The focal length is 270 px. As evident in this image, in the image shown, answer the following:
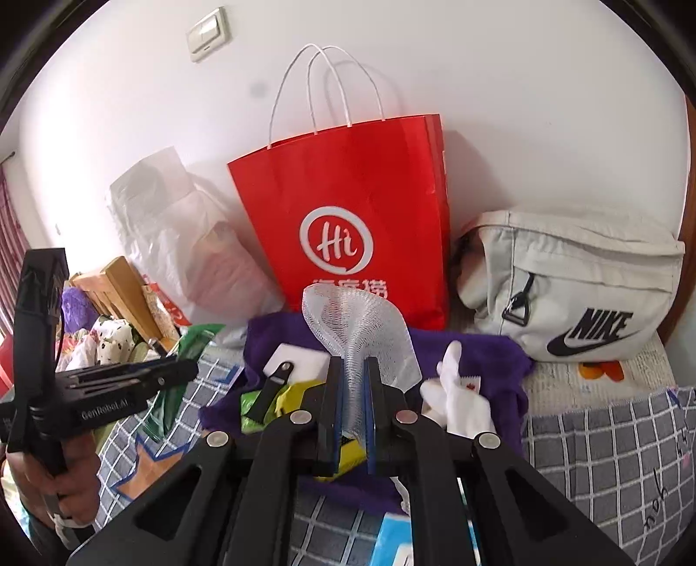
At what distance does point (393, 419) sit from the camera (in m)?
0.075

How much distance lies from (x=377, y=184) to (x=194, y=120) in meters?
0.388

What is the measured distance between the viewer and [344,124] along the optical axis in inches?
12.05

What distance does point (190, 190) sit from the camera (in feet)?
0.926

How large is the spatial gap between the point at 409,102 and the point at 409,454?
0.354m

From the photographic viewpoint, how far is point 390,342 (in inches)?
5.93

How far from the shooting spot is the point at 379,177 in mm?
229

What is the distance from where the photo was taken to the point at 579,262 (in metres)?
0.204

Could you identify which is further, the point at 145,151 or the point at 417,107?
the point at 145,151

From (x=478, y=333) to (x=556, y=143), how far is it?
0.281 meters

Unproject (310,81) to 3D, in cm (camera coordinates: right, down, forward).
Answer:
(-5.9, -29.0, 27.3)

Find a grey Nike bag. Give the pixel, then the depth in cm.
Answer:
(574, 283), 21.2 cm

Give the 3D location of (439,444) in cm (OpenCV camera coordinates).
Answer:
(2.3, 4.0, 6.2)

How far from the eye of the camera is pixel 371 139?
0.208 m

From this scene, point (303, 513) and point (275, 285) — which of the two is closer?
point (303, 513)

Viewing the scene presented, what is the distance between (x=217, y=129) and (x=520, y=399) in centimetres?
57.1

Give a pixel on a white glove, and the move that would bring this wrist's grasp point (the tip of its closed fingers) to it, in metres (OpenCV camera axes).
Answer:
(457, 392), offset (0.098, 0.055, 0.102)

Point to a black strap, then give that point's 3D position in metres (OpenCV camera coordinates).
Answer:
(288, 366), at (-0.083, 0.089, 0.323)

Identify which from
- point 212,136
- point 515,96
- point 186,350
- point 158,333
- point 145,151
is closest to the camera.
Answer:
point 186,350

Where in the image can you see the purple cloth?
(479, 353)

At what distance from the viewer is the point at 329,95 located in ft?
0.928
